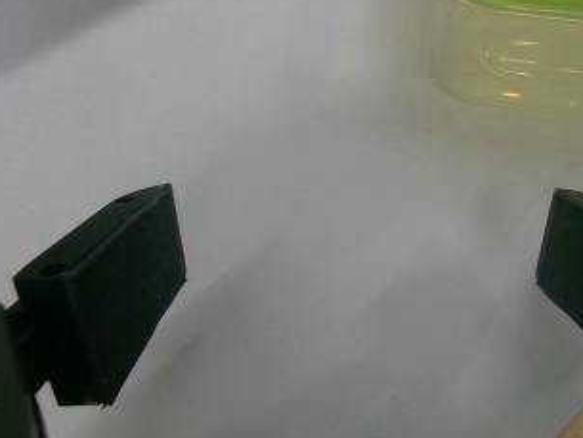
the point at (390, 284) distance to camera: 11.2 centimeters
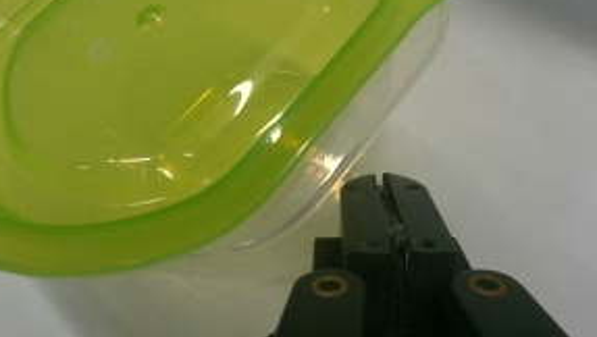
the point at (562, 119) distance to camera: 12.9 centimeters
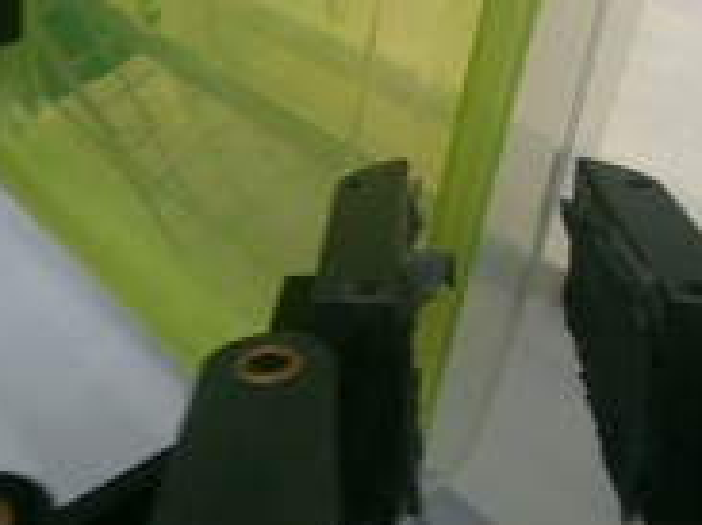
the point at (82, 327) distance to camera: 44.0 centimeters
